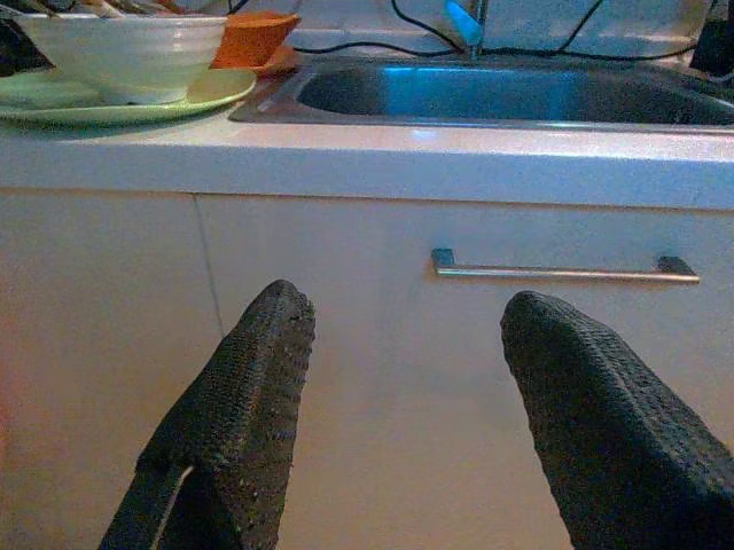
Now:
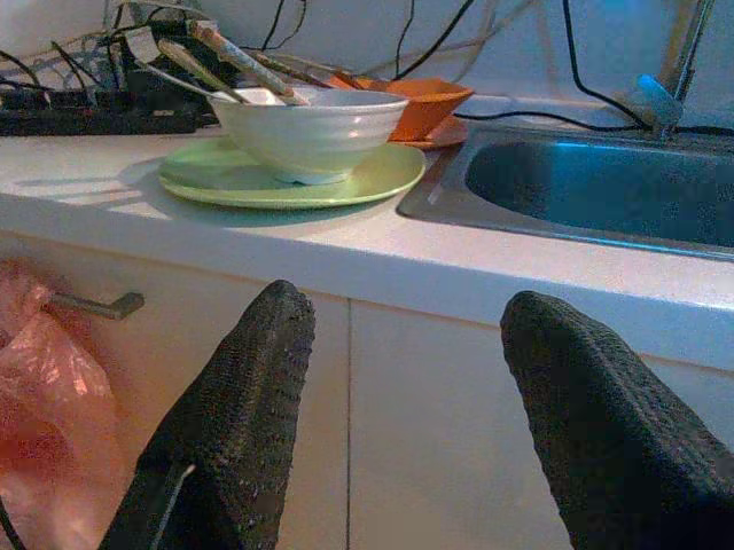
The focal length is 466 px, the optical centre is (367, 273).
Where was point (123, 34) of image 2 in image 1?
out of view
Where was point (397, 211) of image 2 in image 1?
[229, 118]
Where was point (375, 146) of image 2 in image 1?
[203, 62]
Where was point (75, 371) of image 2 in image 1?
out of view
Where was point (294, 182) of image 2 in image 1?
[127, 104]
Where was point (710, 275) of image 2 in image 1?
[476, 139]
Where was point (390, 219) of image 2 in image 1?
[223, 124]
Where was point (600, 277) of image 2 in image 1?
[394, 146]
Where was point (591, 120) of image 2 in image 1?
[416, 47]
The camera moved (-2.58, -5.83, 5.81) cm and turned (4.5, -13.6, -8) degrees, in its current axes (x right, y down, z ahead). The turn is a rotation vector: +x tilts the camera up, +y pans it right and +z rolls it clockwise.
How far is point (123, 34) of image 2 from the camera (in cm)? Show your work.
In image 1: out of view, so can't triangulate
Depth by eye ≈ 70.3 cm
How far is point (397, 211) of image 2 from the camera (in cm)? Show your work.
In image 1: (229, 118)
Lens distortion: small
Corrected for the turn = (229, 118) rotated by (-4.5, 13.6, 8) degrees = (364, 153)
Disparity in y = 153 - 211 = -58 px
Pixels from centre = 153 - 273 = -120 px
Depth = (focal length * move down - pixels from centre * move ahead) / disparity = (466 * (-5.83) - (-120) * 5.81) / (-58) = (-2716.78 - (-697.2)) / (-58) = -2019.58 / (-58) = 34.8 cm
